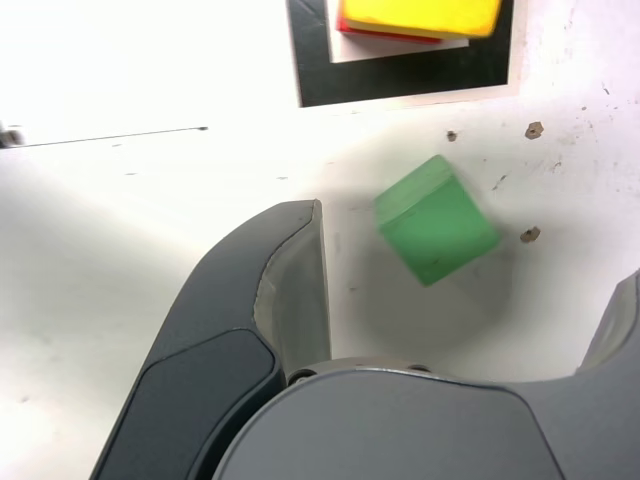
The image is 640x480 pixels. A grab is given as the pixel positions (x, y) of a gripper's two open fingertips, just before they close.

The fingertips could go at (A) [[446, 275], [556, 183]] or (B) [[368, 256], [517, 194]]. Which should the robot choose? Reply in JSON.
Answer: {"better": "B", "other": "slips"}

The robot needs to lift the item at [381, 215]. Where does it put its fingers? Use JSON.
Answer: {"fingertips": [[380, 245], [486, 177]]}

